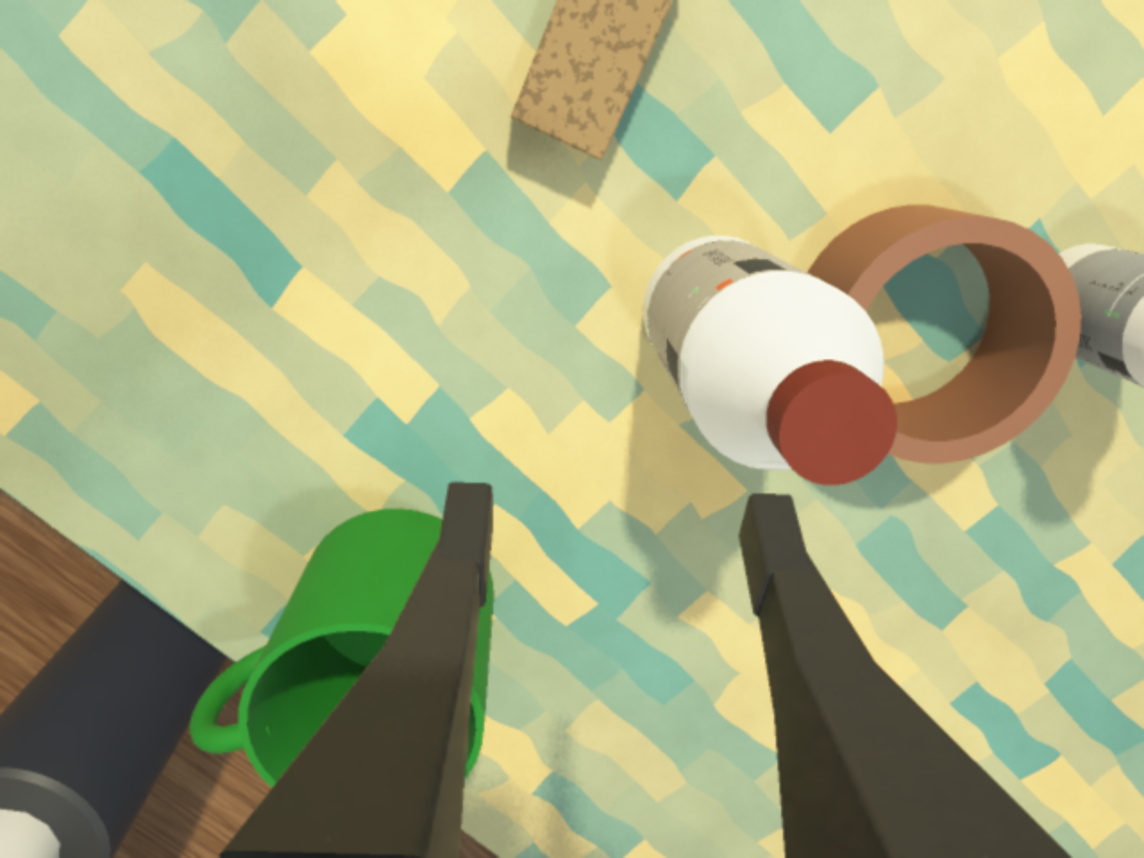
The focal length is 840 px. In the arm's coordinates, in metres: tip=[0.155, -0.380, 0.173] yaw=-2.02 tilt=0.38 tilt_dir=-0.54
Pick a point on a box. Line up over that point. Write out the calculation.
Box: pixel (588, 68)
Going straight down, the gripper lands at: (560, 259)
Offset right in the image ≈ 0.007 m
Offset up in the image ≈ 0.071 m
Image right, in the arm's axes = (cos(yaw), sin(yaw)) = (cos(-2.02), sin(-2.02)) = (-0.434, -0.901)
Image up, in the arm's axes = (-sin(yaw), cos(yaw)) = (0.901, -0.434)
Move = offset right × image right + offset up × image up = 0.007 × (-0.434, -0.901) + 0.071 × (0.901, -0.434) = (0.061, -0.037) m
Goal = tip + move = (0.155, -0.380) + (0.061, -0.037) = (0.216, -0.417) m
Length of the move = √(0.061² + (-0.037)²) = 0.071 m
Lined up to begin with (within 0.02 m)? 0.071 ≥ 0.02, so no
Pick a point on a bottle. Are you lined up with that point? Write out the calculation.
Bottle: pixel (771, 361)
Going straight down, the gripper lands at: (560, 259)
Offset right in the image ≈ 0.054 m
Offset up in the image ≈ -0.006 m
Image right, in the arm's axes = (cos(yaw), sin(yaw)) = (cos(-2.02), sin(-2.02)) = (-0.434, -0.901)
Image up, in the arm's axes = (-sin(yaw), cos(yaw)) = (0.901, -0.434)
Move = offset right × image right + offset up × image up = 0.054 × (-0.434, -0.901) + (-0.006) × (0.901, -0.434) = (-0.029, -0.046) m
Goal = tip + move = (0.155, -0.380) + (-0.029, -0.046) = (0.126, -0.426) m
Length of the move = √((-0.029)² + (-0.046)²) = 0.054 m
Lined up (within 0.02 m)? 0.054 ≥ 0.02, so no
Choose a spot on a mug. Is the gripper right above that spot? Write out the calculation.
Mug: pixel (322, 669)
Going straight down, the gripper lands at: (560, 259)
Offset right in the image ≈ -0.099 m
Offset up in the image ≈ -0.183 m
Image right, in the arm's axes = (cos(yaw), sin(yaw)) = (cos(-2.02), sin(-2.02)) = (-0.434, -0.901)
Image up, in the arm's axes = (-sin(yaw), cos(yaw)) = (0.901, -0.434)
Move = offset right × image right + offset up × image up = -0.099 × (-0.434, -0.901) + (-0.183) × (0.901, -0.434) = (-0.122, 0.169) m
Goal = tip + move = (0.155, -0.380) + (-0.122, 0.169) = (0.033, -0.211) m
Length of the move = √((-0.122)² + 0.169²) = 0.208 m
Lined up (within 0.02 m)? 0.208 ≥ 0.02, so no
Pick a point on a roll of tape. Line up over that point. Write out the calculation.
Roll of tape: pixel (1009, 344)
Going straight down, the gripper lands at: (560, 259)
Offset right in the image ≈ 0.184 m
Offset up in the image ≈ -0.023 m
Image right, in the arm's axes = (cos(yaw), sin(yaw)) = (cos(-2.02), sin(-2.02)) = (-0.434, -0.901)
Image up, in the arm's axes = (-sin(yaw), cos(yaw)) = (0.901, -0.434)
Move = offset right × image right + offset up × image up = 0.184 × (-0.434, -0.901) + (-0.023) × (0.901, -0.434) = (-0.101, -0.156) m
Goal = tip + move = (0.155, -0.380) + (-0.101, -0.156) = (0.054, -0.536) m
Length of the move = √((-0.101)² + (-0.156)²) = 0.186 m
Lined up to begin with (within 0.02 m)? 0.186 ≥ 0.02, so no
